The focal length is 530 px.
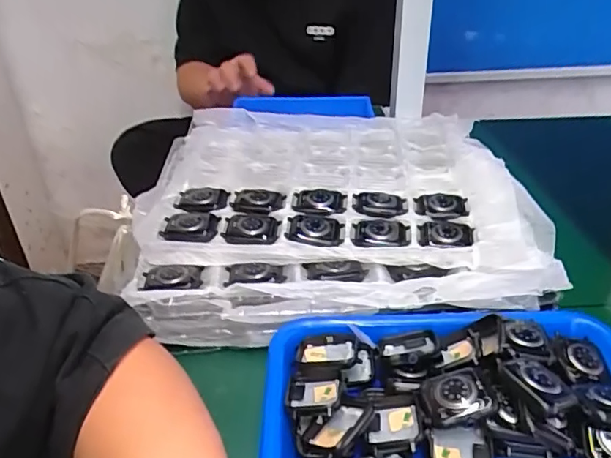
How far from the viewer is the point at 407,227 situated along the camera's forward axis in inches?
18.16

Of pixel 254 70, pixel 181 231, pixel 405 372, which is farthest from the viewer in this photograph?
pixel 254 70

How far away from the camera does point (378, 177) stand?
555mm

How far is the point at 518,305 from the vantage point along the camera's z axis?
409mm

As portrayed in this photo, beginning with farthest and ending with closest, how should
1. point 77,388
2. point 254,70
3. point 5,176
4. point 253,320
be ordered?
point 5,176
point 254,70
point 253,320
point 77,388

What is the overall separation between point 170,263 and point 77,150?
3.549 ft

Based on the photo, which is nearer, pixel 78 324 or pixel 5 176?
pixel 78 324

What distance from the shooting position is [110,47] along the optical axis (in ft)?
4.290

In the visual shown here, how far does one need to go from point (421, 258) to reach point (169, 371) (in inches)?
8.35

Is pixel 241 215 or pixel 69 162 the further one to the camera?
pixel 69 162

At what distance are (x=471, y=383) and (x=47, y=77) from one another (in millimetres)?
1347

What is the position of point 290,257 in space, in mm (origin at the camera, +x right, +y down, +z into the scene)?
(-12, 23, 430)

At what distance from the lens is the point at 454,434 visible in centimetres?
32.4

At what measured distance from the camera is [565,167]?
2.926 ft

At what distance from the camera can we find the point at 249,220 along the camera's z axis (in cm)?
46.9

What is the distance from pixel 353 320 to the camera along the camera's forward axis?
40.1 centimetres

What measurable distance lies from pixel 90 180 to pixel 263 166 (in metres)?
0.995

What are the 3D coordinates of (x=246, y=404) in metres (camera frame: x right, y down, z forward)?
(-0.042, 0.126, 0.381)

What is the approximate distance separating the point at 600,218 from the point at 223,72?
703 millimetres

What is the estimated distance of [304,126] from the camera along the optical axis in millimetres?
658

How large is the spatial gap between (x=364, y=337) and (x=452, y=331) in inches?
2.58

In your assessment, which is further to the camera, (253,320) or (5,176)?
(5,176)

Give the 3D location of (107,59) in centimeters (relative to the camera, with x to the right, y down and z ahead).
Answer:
(-48.9, -41.9, 132.0)
